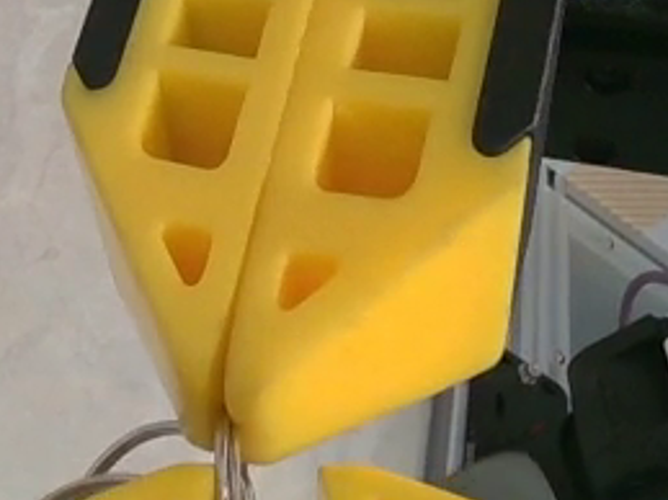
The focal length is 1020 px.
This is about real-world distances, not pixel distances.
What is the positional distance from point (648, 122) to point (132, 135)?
8.8 cm

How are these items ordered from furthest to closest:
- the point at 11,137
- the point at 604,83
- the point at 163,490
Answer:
the point at 11,137 > the point at 604,83 > the point at 163,490

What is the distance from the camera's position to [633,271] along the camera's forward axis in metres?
0.80

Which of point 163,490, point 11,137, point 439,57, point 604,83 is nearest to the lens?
point 163,490

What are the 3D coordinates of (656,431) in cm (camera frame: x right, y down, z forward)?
(14.4, 8.0, 47.6)

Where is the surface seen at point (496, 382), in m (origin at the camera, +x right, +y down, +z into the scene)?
(0.095, 0.077, 0.621)

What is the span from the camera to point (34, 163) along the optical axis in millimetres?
495

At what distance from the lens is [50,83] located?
0.53m

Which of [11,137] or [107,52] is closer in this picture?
[107,52]

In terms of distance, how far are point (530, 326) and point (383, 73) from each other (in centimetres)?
59.2

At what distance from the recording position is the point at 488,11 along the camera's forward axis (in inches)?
4.06

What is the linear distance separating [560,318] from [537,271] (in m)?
0.04

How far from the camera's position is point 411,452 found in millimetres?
560

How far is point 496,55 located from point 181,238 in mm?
36

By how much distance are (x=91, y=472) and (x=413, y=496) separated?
0.33 metres

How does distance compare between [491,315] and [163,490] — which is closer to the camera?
[163,490]

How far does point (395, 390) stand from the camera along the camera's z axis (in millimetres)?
108

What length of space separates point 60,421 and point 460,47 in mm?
370

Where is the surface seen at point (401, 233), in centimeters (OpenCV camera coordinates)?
(0.6, -0.2, 9.6)

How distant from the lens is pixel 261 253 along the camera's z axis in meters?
0.10

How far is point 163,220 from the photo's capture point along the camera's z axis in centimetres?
9.9

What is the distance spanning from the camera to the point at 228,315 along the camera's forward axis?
0.314ft

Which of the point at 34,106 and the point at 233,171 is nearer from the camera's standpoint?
the point at 233,171
